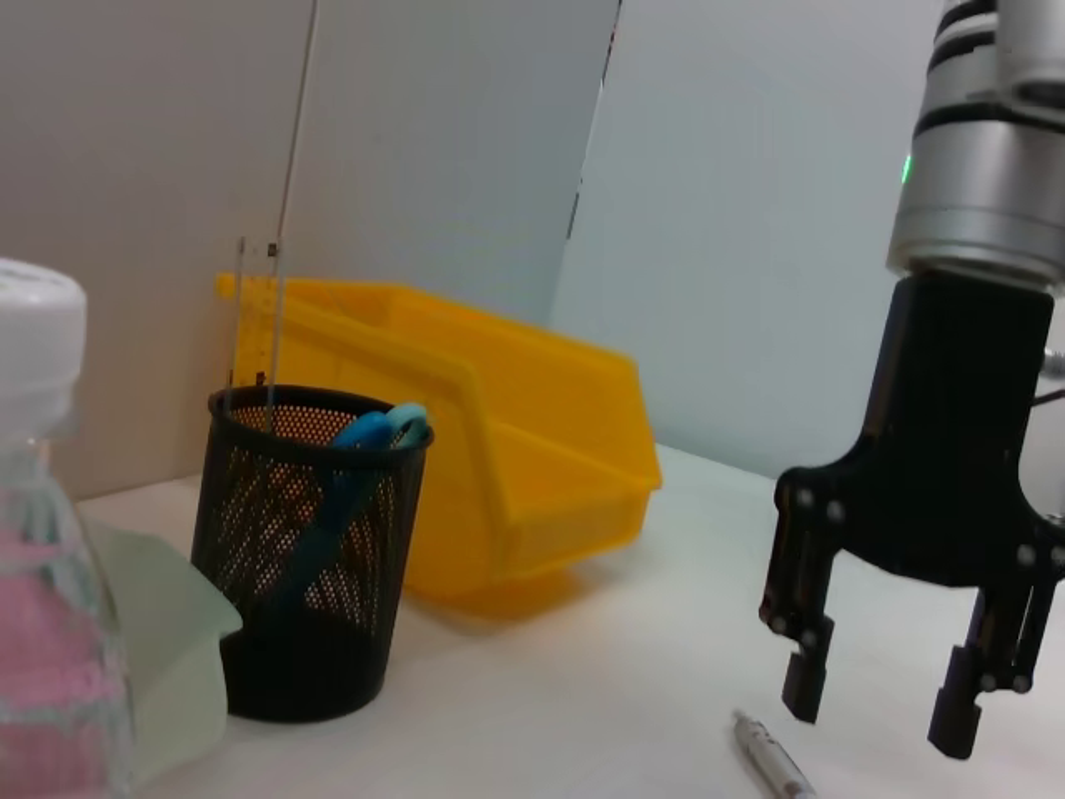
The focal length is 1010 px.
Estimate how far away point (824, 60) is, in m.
0.840
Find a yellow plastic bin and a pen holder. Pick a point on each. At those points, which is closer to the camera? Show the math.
Yellow plastic bin: at (541, 470), depth ≈ 57.9 cm
Pen holder: at (305, 523), depth ≈ 34.9 cm
Depths: 34.9 < 57.9
Closer to the camera: pen holder
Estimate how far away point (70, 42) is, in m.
0.446
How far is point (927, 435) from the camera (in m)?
0.315
